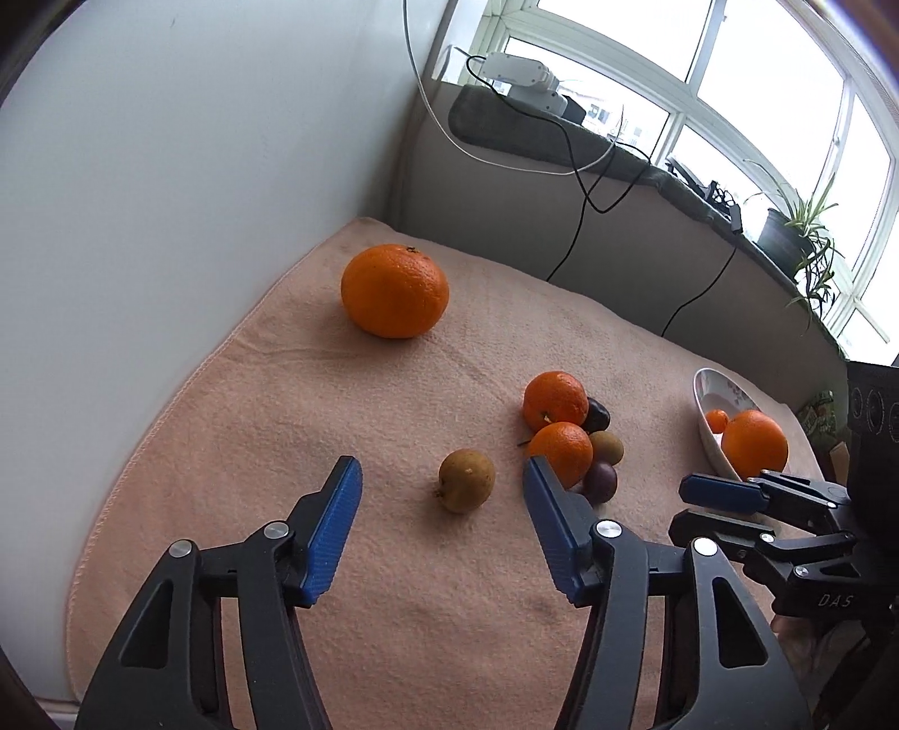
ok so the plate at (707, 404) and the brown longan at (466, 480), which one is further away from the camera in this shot The plate.
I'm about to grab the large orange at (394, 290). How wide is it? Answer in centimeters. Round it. Roughly 7cm.
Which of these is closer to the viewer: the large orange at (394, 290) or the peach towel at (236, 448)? The peach towel.
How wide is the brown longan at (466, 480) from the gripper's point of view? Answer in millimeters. Roughly 25mm.
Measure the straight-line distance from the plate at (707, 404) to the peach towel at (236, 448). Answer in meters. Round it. Roughly 0.39m.
